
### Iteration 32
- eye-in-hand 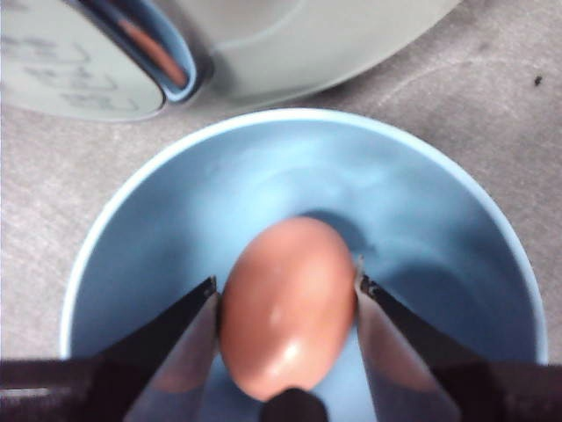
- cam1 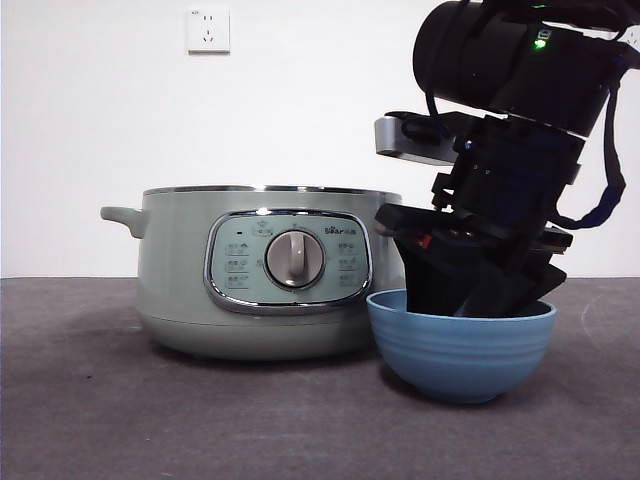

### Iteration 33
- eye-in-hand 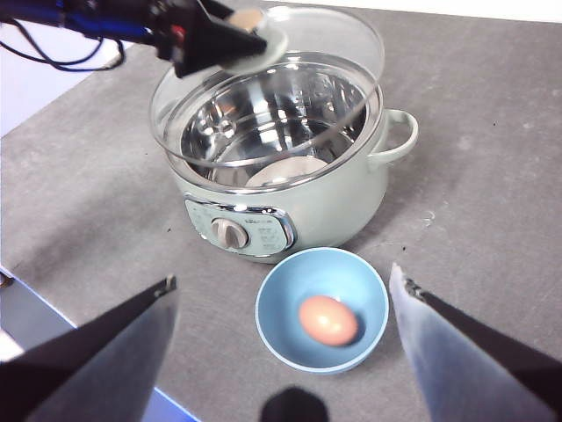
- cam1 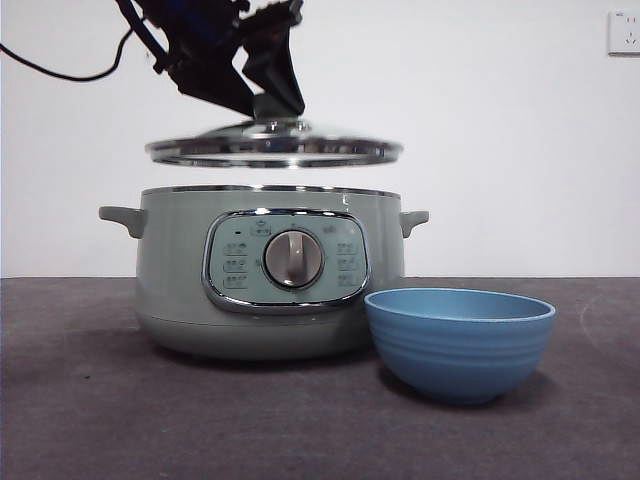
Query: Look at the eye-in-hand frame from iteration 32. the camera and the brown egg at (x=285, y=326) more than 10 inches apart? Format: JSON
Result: {"estimate": false}
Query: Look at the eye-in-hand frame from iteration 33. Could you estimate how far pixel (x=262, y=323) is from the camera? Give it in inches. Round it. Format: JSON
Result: {"estimate_in": 14}
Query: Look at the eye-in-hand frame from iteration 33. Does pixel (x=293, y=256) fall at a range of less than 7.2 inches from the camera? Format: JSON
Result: {"estimate": false}
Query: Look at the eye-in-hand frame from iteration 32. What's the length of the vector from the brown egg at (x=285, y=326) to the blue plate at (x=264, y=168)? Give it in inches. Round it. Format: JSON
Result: {"estimate_in": 2}
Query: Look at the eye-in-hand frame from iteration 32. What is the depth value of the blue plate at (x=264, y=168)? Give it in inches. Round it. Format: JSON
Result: {"estimate_in": 5}
